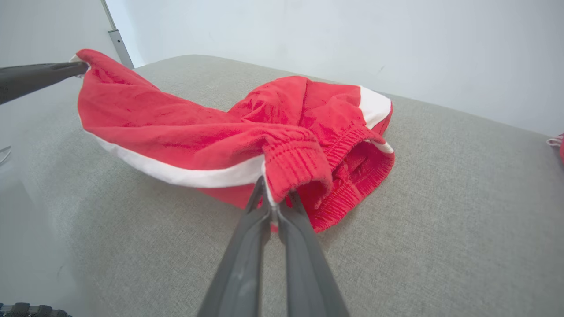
How far apart are the surface at x=510, y=175 and the surface at x=114, y=291 in real space, point to point?
a: 656mm
b: 393mm
=> b
Tell me which of the surface at x=510, y=175 and the surface at x=331, y=53 sits nearer to the lens.
a: the surface at x=510, y=175
b: the surface at x=331, y=53
=> a
the depth at the surface at x=55, y=152?
a: 200mm
b: 300mm
c: 451mm
d: 676mm
=> b
Give me the depth of the surface at x=502, y=185.
a: 608mm
b: 1045mm
c: 206mm
d: 354mm
=> c
Distance between the surface at x=502, y=185 and the surface at x=402, y=202 please
a: 73mm
b: 31mm
c: 113mm
d: 47mm
=> c
Can you tell how far the surface at x=405, y=112 is from the camera?
a: 549mm
b: 320mm
=> b
Estimate how far the surface at x=55, y=152 lies from the surface at x=331, y=53 in the physical scene.
a: 381mm
b: 926mm
c: 594mm
=> c
What is the distance between the camera and the surface at x=114, y=291?
a: 50mm
b: 166mm
c: 304mm
d: 91mm
=> b
